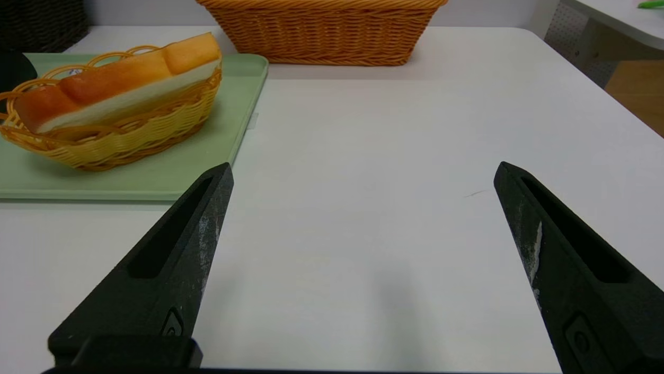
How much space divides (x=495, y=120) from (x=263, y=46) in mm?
292

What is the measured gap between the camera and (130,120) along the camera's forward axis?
26.1cm

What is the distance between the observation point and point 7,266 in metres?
0.223

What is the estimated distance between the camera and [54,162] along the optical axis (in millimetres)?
300

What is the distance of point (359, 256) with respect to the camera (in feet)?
0.746

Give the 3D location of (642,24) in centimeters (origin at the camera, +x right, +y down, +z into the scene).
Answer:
(52.9, -27.6, 58.1)

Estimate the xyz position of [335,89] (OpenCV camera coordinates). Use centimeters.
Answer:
(0.4, -11.4, 40.4)

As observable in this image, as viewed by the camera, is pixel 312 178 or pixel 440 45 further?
pixel 440 45

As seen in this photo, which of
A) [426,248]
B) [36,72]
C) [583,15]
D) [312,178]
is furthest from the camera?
[583,15]

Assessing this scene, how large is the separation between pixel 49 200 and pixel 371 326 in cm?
26.5

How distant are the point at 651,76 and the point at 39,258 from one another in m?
2.360

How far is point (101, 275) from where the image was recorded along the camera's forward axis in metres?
0.217

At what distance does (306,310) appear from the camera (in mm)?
199

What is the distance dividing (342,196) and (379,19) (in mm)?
238

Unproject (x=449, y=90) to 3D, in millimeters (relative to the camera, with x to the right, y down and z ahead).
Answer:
(137, -113, 401)

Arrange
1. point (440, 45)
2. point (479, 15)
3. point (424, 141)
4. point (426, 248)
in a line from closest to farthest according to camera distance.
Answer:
point (426, 248) → point (424, 141) → point (440, 45) → point (479, 15)

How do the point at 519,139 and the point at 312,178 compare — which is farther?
the point at 519,139

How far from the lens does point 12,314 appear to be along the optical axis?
0.650 ft

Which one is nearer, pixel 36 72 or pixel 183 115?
pixel 183 115

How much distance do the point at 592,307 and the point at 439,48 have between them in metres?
0.499

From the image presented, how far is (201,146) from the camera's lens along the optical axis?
12.50 inches

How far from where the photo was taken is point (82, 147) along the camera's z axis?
258 millimetres

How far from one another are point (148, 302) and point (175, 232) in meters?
0.025
